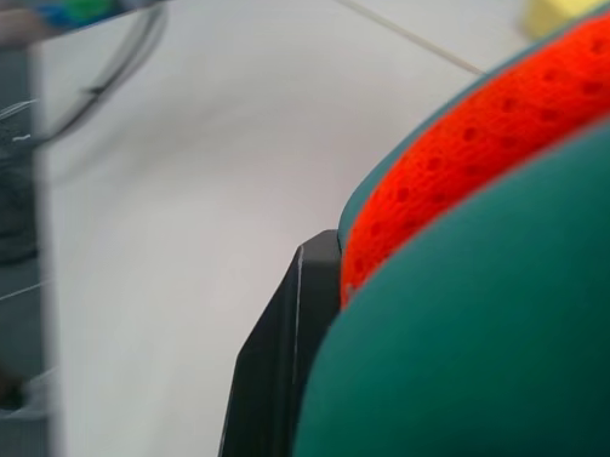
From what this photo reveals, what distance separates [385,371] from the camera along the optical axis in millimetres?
58

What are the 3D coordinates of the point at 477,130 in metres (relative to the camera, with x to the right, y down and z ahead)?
(0.023, -0.013, 0.063)

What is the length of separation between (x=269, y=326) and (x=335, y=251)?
0.052 feet

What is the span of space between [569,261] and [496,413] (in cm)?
2.0

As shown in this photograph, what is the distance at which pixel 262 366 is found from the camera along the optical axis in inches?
2.71

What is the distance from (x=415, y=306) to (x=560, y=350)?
18 mm

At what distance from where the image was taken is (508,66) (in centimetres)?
6.5

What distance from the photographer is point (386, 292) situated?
6.1 cm

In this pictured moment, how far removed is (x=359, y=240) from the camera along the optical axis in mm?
72

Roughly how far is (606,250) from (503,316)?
14 millimetres

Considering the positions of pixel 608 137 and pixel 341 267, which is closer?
pixel 608 137

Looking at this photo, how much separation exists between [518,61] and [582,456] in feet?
0.173

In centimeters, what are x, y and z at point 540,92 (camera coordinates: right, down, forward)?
(3.0, -1.8, 5.9)

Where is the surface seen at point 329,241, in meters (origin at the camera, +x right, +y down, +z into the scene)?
(0.004, 0.002, 0.083)

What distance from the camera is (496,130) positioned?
62 millimetres

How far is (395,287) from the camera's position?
60 mm

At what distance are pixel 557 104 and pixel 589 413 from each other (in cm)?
3.9

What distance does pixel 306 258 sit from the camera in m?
0.077

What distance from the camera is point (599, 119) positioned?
0.056 metres
